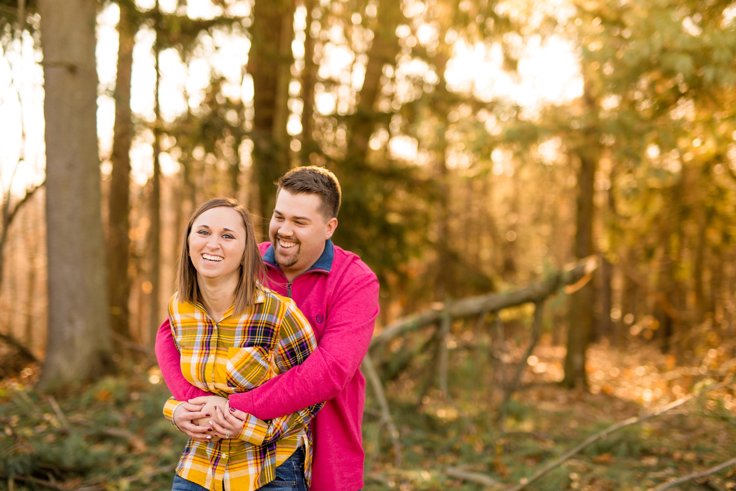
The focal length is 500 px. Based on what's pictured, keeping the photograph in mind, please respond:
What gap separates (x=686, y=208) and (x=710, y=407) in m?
7.37

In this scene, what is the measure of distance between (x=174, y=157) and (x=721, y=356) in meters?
8.64

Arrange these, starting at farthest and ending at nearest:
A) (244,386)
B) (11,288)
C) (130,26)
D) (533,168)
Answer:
(11,288) > (533,168) > (130,26) > (244,386)

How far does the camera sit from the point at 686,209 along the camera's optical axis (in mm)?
9734

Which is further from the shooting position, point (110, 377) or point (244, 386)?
point (110, 377)

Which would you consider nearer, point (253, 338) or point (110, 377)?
point (253, 338)

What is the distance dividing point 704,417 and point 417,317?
3.16 metres

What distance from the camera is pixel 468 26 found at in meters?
7.18

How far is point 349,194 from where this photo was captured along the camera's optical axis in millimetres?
8258

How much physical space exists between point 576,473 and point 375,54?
25.2 ft

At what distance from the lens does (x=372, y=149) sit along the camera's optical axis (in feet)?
38.7

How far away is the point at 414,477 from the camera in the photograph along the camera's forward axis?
4090 mm

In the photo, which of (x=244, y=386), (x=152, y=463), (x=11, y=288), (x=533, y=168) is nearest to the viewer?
(x=244, y=386)

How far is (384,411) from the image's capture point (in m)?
4.86

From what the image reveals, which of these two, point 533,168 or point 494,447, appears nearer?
point 494,447

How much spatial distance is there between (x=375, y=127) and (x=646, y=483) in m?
7.08

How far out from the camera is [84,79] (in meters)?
5.27

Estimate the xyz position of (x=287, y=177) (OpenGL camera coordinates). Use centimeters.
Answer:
(-37, 31, -229)

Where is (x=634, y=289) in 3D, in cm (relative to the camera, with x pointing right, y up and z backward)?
(918, -151, -1714)

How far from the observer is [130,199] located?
958 centimetres

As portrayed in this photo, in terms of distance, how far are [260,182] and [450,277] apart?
458 cm

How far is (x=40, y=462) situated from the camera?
135 inches

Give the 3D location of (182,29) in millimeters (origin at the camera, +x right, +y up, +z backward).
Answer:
(-2643, 3071, -7086)
